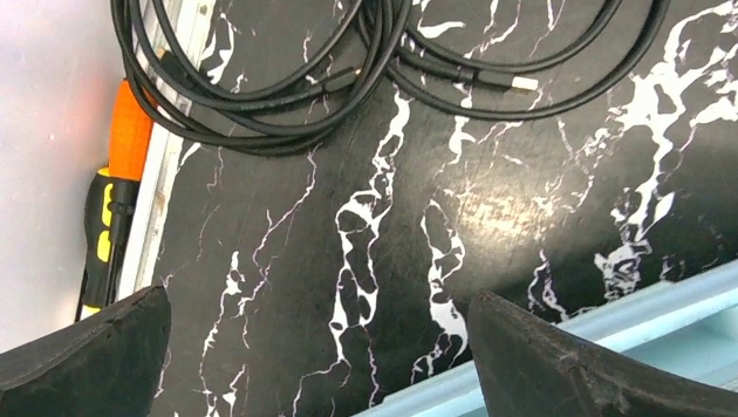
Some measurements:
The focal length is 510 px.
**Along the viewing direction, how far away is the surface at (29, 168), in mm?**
Approx. 261 millimetres

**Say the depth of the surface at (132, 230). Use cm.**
Approx. 31.5 centimetres

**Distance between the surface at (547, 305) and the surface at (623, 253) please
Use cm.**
Approx. 4.8 centimetres

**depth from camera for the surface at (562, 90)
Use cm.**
Approx. 27.9 centimetres

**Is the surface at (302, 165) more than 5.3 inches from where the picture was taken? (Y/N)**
Y

